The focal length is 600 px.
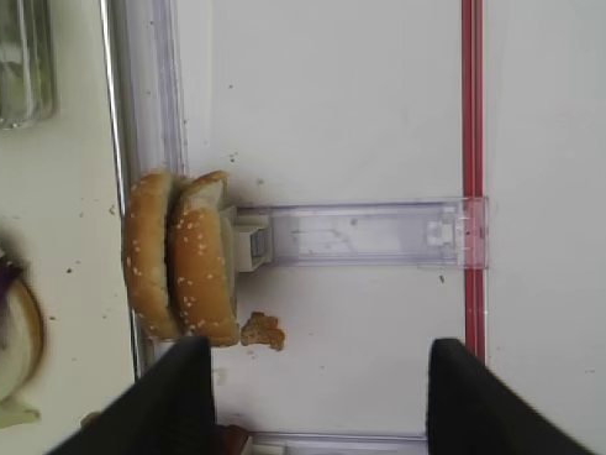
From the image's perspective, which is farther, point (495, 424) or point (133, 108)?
point (133, 108)

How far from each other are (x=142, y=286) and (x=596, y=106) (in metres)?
0.233

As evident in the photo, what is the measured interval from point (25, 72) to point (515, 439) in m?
0.306

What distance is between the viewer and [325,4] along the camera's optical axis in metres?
0.313

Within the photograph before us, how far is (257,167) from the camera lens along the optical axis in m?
0.333

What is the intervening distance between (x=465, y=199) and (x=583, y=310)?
0.275ft

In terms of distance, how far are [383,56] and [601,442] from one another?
0.772 feet

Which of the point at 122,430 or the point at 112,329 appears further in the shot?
the point at 112,329

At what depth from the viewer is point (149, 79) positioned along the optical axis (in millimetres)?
337

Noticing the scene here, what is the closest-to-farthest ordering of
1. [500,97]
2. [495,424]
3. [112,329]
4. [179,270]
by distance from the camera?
1. [495,424]
2. [179,270]
3. [500,97]
4. [112,329]

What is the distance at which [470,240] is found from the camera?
318 mm

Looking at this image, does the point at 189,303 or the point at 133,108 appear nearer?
the point at 189,303

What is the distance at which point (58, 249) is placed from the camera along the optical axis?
1.178 ft

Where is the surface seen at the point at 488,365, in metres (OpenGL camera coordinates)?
(0.101, -0.075, -0.327)

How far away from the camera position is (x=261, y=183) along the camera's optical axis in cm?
33.4

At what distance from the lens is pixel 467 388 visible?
0.309 feet

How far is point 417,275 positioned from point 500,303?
0.150ft

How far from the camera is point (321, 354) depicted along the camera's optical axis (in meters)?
0.343

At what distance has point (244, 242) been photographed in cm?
29.8

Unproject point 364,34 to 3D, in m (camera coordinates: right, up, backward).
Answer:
(0.032, 0.101, -0.312)

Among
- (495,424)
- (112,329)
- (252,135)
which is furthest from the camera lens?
(112,329)

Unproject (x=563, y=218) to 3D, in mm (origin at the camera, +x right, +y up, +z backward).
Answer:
(134, 5, -307)

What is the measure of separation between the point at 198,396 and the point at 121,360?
0.275m
